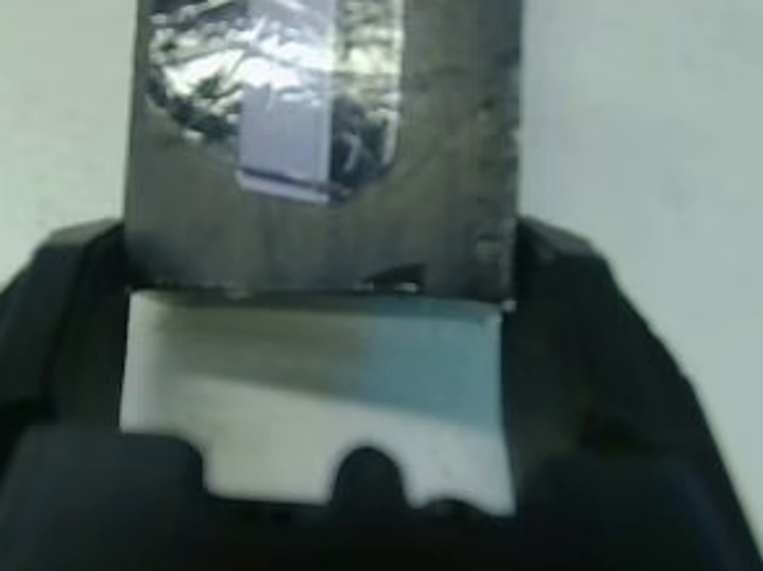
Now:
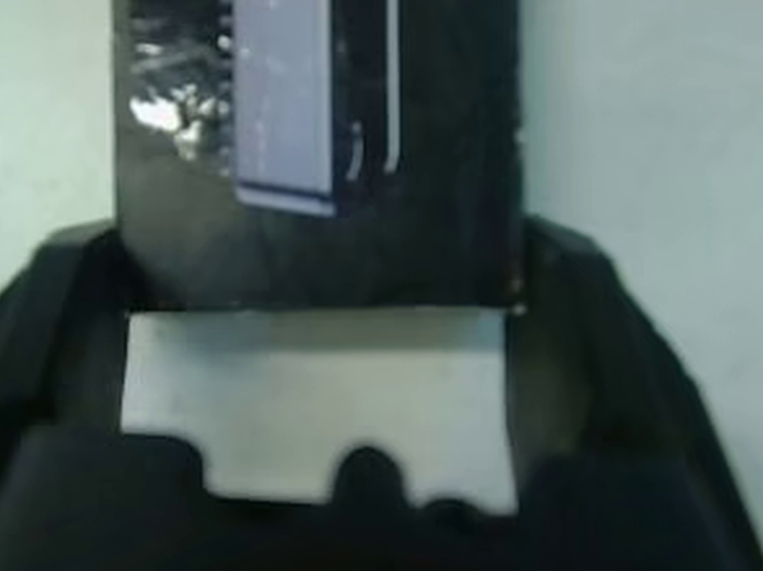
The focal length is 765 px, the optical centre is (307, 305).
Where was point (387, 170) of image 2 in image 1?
moved
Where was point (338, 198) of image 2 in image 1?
moved
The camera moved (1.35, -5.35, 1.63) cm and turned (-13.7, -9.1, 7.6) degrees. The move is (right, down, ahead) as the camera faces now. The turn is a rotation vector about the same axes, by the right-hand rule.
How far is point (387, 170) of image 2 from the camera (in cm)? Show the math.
Match in image 1: it moved, so can't triangulate
Depth by eye ~ 10.9 cm
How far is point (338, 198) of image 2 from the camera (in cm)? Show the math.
Match in image 1: it moved, so can't triangulate
Depth by eye ~ 10.9 cm
